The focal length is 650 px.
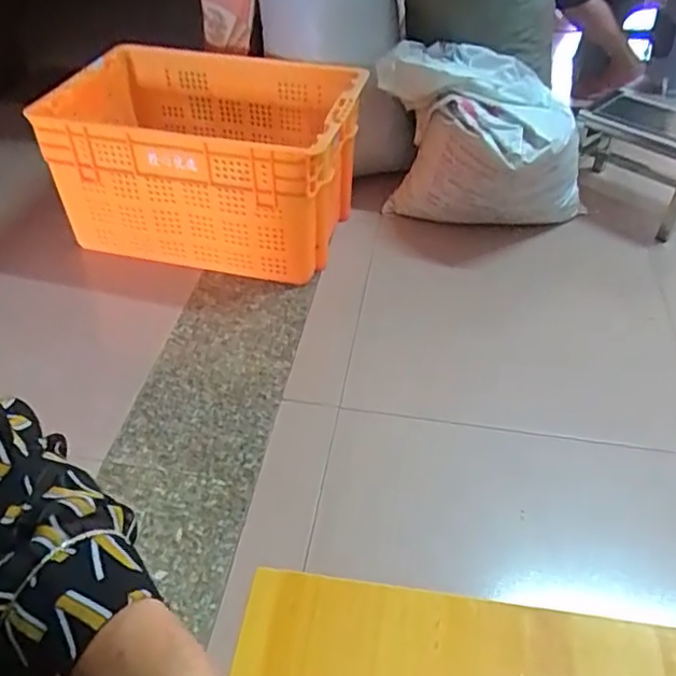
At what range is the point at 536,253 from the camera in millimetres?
1639

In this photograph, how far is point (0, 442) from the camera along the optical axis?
10.81 inches

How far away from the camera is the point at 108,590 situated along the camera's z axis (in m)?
0.28

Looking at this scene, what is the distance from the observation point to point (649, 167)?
4.935 ft

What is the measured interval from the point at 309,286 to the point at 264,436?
369 mm

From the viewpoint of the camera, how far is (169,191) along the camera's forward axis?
1.25 metres

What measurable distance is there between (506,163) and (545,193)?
18.2 centimetres

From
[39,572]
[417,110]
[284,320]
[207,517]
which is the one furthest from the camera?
[417,110]

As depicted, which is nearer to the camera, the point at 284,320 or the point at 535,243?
the point at 284,320

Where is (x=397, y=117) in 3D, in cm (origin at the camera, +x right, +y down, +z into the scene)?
(13.8, -50.9, 149.4)

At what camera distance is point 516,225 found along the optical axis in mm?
1535

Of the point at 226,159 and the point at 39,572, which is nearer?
the point at 39,572

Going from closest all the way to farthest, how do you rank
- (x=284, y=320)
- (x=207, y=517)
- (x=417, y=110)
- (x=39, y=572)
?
(x=39, y=572)
(x=207, y=517)
(x=284, y=320)
(x=417, y=110)

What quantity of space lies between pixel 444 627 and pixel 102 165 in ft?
3.76

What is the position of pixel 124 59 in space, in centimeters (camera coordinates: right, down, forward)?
(-48.5, -63.1, 146.5)

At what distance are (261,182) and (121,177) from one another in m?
0.29

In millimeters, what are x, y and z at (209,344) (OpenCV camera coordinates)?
(-246, 13, 1236)

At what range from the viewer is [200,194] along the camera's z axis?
1247mm

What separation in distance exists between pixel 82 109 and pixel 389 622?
1409mm

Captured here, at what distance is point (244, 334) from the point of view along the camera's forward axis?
50.10 inches

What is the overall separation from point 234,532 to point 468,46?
3.804ft

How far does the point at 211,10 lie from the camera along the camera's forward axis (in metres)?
1.44

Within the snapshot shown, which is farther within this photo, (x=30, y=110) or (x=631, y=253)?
(x=631, y=253)
